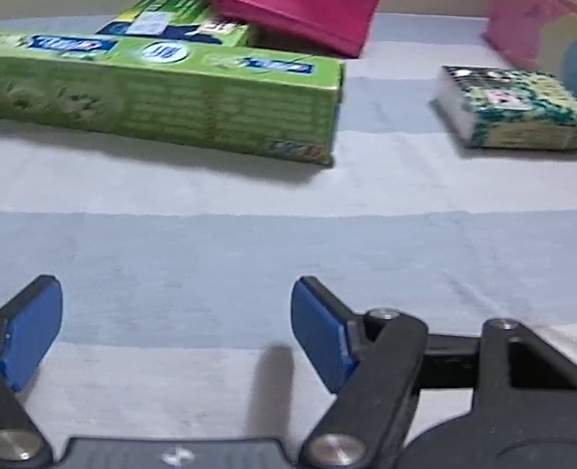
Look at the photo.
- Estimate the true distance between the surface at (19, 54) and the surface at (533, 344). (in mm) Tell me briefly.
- Best guess: 241 millimeters.
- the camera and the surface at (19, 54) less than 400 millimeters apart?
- yes
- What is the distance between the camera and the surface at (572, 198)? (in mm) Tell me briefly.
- About 238 millimeters from the camera.
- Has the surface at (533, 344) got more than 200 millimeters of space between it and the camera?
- no
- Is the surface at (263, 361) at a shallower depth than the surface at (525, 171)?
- yes
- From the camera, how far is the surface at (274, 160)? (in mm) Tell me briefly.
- The depth is 243 millimeters.
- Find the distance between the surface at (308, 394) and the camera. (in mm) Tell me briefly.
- Depth: 161 millimeters.
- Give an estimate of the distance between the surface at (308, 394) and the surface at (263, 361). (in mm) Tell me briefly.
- Straight line: 18 millimeters.
